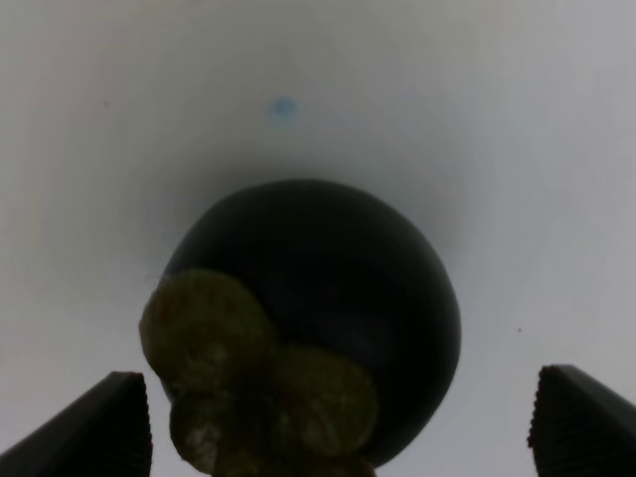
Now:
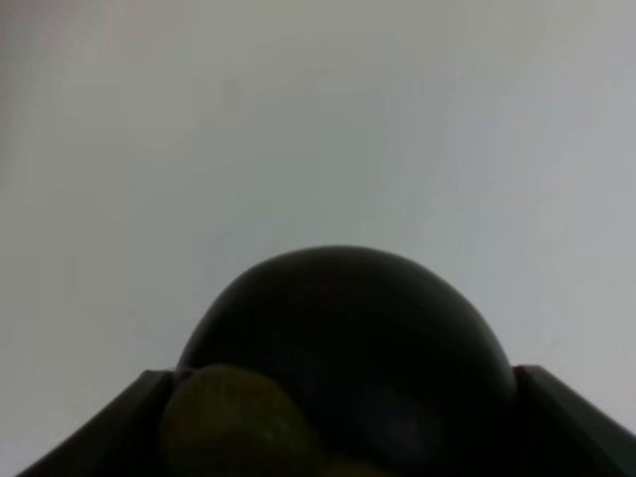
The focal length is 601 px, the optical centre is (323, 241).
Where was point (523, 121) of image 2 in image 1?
out of view
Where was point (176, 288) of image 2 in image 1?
out of view
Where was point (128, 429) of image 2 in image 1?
on the gripper
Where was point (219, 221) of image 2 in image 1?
out of view
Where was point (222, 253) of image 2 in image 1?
out of view
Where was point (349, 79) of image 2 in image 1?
out of view
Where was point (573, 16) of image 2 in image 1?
out of view
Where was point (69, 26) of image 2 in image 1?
out of view
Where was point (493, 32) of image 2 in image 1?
out of view
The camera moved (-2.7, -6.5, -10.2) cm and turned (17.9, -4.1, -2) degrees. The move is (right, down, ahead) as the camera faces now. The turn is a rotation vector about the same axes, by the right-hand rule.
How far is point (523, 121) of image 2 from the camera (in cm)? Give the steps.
Same point in image 1: out of view, so can't triangulate
Estimated depth ≈ 23.3 cm
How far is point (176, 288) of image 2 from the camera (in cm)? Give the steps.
Same point in image 1: out of view, so can't triangulate
Estimated depth ≈ 24.9 cm
